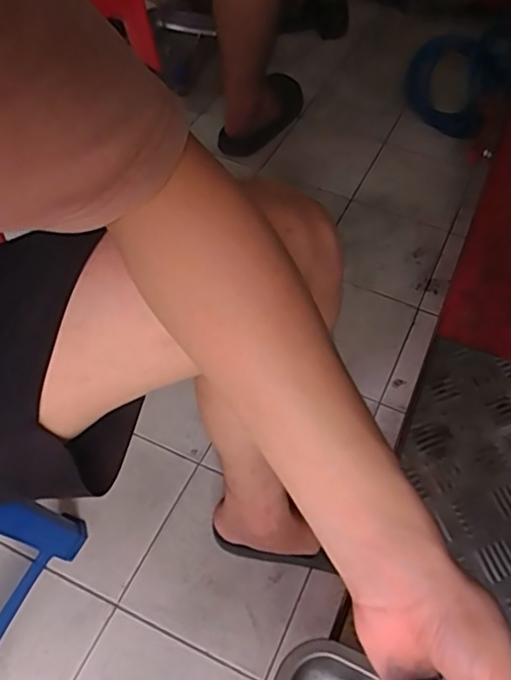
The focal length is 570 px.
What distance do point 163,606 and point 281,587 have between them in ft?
0.483

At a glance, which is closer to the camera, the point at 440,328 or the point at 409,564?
the point at 409,564

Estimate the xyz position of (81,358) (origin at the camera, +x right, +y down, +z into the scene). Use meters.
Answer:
(-0.113, 0.012, 0.384)

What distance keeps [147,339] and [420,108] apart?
1.092 metres

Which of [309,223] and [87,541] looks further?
[87,541]

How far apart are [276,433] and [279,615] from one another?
1.662 ft

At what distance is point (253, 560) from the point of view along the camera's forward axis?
745 mm

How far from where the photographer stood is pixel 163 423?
84.9 centimetres

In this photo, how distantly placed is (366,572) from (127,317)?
0.670ft

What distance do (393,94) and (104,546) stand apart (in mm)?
1100

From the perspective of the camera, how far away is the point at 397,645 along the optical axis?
27.5 centimetres

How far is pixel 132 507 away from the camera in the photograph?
792mm

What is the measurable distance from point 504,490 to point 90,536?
0.519 metres

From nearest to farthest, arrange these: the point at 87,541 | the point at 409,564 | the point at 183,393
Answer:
the point at 409,564, the point at 87,541, the point at 183,393

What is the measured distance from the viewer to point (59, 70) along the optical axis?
9.40 inches

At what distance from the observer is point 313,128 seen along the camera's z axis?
124.0 cm

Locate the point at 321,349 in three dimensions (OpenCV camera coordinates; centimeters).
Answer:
(3.5, 0.5, 29.7)

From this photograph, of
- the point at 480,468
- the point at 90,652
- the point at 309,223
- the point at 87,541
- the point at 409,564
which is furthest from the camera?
the point at 87,541

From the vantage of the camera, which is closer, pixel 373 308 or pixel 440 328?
pixel 440 328

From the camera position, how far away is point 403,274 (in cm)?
100.1

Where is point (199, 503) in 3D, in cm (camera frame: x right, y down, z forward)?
(-7.4, 22.0, 78.7)

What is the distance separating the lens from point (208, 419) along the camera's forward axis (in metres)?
0.536

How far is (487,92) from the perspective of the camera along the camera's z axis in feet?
3.871
